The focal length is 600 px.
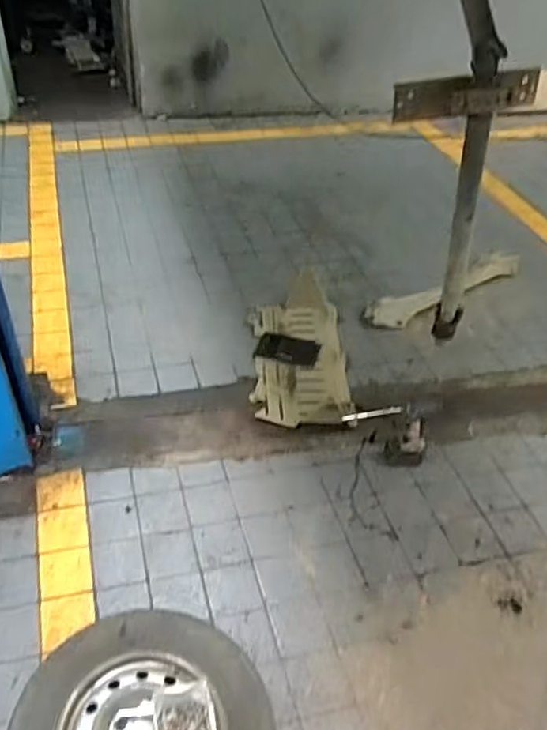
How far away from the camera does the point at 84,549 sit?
1779mm

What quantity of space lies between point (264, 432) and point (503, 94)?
125.6cm

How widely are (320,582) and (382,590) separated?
18.3 cm

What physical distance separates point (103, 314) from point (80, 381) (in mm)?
440

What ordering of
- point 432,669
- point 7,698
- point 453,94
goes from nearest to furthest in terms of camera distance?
1. point 7,698
2. point 432,669
3. point 453,94

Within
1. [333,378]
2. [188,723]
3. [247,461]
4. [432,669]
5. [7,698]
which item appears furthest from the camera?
[333,378]

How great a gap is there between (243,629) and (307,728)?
0.300m

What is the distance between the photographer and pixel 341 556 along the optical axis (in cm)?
181.5

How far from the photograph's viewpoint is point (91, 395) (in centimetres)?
229.0

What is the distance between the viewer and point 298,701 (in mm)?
1474

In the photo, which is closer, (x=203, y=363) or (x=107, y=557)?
(x=107, y=557)

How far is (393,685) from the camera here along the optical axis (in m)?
1.536

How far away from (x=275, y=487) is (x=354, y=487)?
264 millimetres

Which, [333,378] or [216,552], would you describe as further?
[333,378]

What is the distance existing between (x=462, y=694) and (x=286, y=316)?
1667mm

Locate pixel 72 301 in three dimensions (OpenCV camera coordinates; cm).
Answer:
(-92.7, -28.7, 275.2)

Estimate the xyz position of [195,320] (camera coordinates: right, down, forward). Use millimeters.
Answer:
(-338, -185, 2605)

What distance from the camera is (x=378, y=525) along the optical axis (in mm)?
1916

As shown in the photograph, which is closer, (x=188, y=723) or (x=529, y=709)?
(x=188, y=723)

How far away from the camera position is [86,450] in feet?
6.894

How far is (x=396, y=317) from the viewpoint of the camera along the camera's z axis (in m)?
2.740

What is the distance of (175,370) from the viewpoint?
2.402m

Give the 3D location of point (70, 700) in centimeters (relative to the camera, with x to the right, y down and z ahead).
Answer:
(-46.6, 77.3, 129.3)
